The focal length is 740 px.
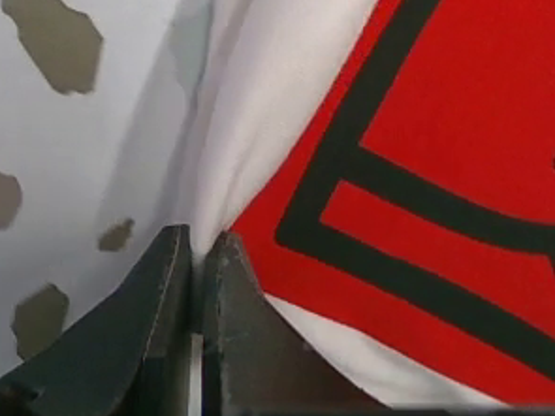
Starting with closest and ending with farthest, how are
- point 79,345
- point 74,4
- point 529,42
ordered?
1. point 79,345
2. point 74,4
3. point 529,42

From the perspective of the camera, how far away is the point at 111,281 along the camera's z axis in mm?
154

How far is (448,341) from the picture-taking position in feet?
0.565

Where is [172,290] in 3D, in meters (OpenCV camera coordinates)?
(-0.016, 0.012, 0.110)

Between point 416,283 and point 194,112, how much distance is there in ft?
0.204

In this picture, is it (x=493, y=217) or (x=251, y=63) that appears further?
(x=493, y=217)

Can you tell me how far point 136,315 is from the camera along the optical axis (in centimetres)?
9.9

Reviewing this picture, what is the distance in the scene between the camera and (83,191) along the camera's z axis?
0.481ft

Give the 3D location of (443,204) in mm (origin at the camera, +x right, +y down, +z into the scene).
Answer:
(36, -1, 165)

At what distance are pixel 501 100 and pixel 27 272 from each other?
0.354 ft

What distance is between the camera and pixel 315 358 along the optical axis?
0.087 metres

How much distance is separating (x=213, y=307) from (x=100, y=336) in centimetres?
1.9

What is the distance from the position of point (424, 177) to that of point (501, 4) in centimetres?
4.2

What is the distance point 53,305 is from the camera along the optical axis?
150 millimetres

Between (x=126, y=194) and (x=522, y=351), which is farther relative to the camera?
(x=522, y=351)

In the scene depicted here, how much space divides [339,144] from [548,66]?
0.053 m

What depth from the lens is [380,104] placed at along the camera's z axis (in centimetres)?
15.7

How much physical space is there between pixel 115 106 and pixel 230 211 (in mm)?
31

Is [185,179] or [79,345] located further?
[185,179]

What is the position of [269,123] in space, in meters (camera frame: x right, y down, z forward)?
(-0.002, -0.017, 0.146)

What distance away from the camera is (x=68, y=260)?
5.87 inches

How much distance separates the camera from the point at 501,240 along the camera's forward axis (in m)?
0.171

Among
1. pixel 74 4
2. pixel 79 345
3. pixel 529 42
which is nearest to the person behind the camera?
pixel 79 345
